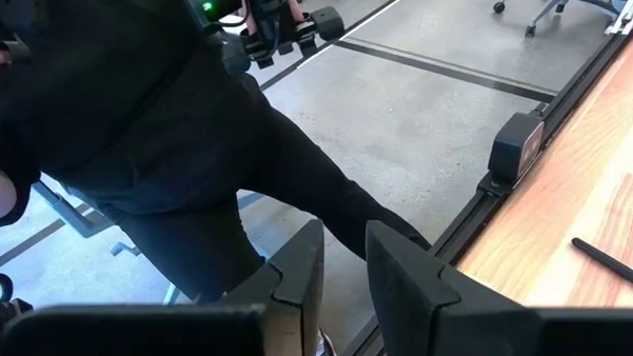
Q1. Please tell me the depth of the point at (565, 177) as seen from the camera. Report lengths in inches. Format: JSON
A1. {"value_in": 13.0}

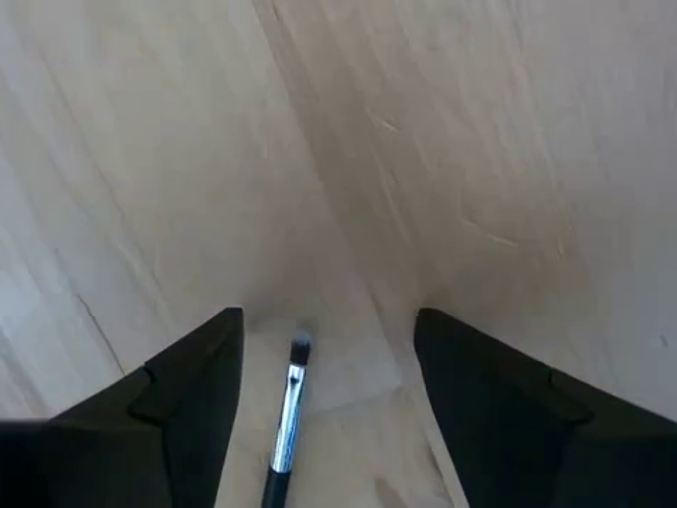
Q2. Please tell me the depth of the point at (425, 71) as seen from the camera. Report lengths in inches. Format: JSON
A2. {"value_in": 3.3}

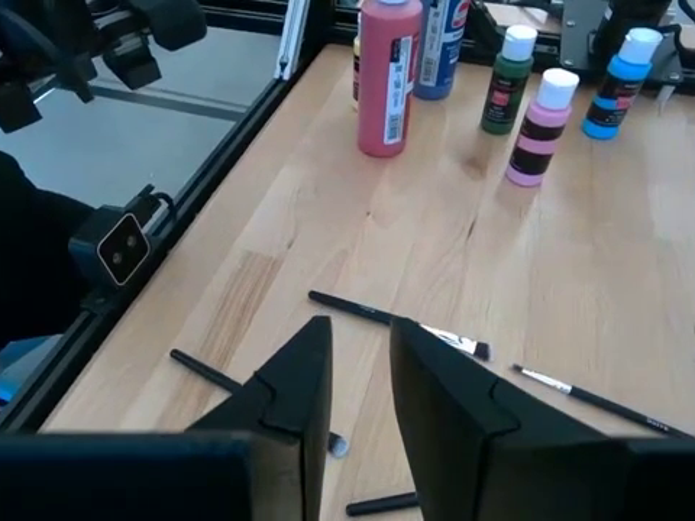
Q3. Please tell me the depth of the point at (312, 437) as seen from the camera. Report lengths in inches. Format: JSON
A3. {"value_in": 2.7}

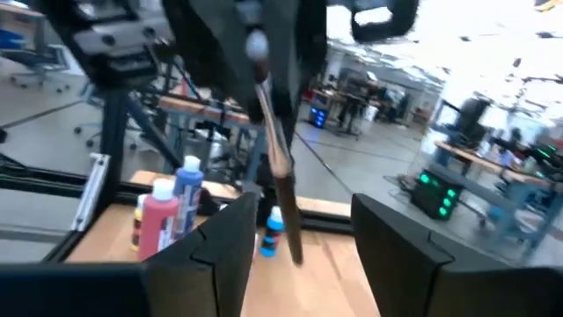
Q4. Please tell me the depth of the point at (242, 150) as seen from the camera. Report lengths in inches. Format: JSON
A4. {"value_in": 118.5}

